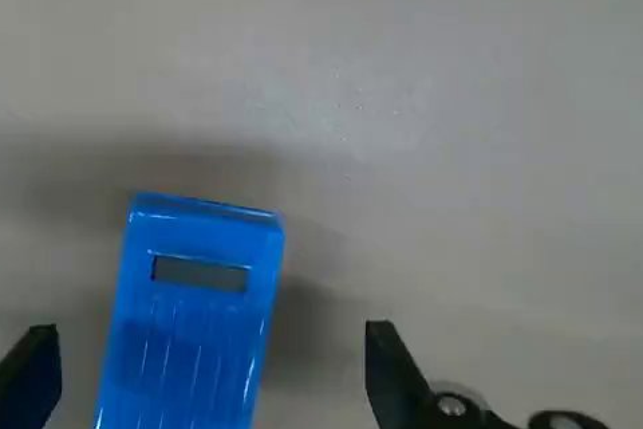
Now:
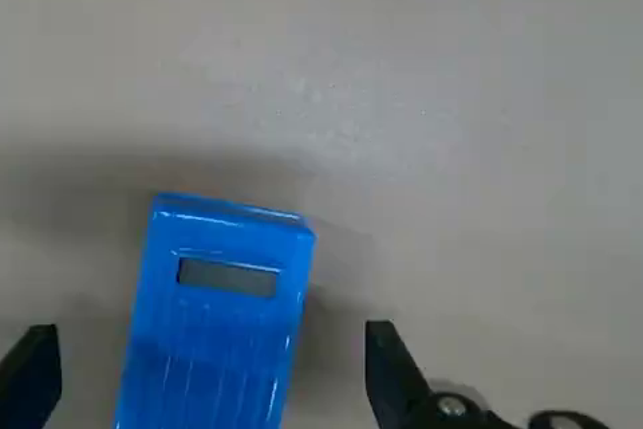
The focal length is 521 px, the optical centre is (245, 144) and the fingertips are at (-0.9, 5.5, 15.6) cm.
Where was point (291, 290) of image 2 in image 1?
[261, 285]
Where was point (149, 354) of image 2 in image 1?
[126, 346]
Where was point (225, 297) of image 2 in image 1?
[198, 293]
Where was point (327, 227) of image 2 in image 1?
[303, 222]
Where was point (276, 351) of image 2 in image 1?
[248, 343]
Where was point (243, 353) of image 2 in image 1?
[216, 344]
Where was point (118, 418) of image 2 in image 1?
[100, 408]
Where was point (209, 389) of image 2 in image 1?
[184, 379]
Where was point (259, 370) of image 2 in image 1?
[232, 360]
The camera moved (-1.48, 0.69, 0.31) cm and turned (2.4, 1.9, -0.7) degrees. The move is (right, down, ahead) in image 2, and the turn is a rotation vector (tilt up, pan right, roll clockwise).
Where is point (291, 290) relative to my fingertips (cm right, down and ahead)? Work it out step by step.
Match in image 1: (261, 285)
Lens distortion: small
Without the rotation = (261, 285) rotated by (-2.4, -1.9, 0.7) degrees = (242, 309)
Parallax in x = 242 - 291 = -49 px
Pixels from centre = 242 - 245 = -3 px
Depth = (focal length · move right - pixels from centre · move ahead) / parallax = (521 · (-1.48) - (-3) · 0.31) / (-49) = (-771.08 - (-0.93)) / (-49) = -770.15 / (-49) = 15.7 cm
Right of the camera = (x - centre x) · depth / focal length = (291 - 245) · 15.7 / 521 = 1.4 cm
Down from the camera = (y - centre y) · depth / focal length = (290 - 144) · 15.7 / 521 = 4.4 cm
Offset = (right, down, depth) - fingertips = (1.4, 4.4, 15.7) - (-0.9, 5.5, 15.6) = (2.3, -1.1, 0.1) cm
Is that point where the fingertips would close? maybe
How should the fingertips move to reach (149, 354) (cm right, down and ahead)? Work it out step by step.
Match in image 1: (126, 346)
Lens distortion: small
Without the rotation = (126, 346) rotated by (-2.4, -1.9, 0.7) degrees = (103, 372)
Parallax in x = 103 - 149 = -46 px
Pixels from centre = 103 - 245 = -142 px
Depth = (focal length · move right - pixels from centre · move ahead) / parallax = (521 · (-1.48) - (-142) · 0.31) / (-46) = (-771.08 - (-44.02)) / (-46) = -727.06 / (-46) = 15.8 cm
Right of the camera = (x - centre x) · depth / focal length = (149 - 245) · 15.8 / 521 = -2.9 cm
Down from the camera = (y - centre y) · depth / focal length = (354 - 144) · 15.8 / 521 = 6.4 cm
Offset = (right, down, depth) - fingertips = (-2.9, 6.4, 15.8) - (-0.9, 5.5, 15.6) = (-2.0, 0.9, 0.2) cm
Is that point where the fingertips would close? maybe
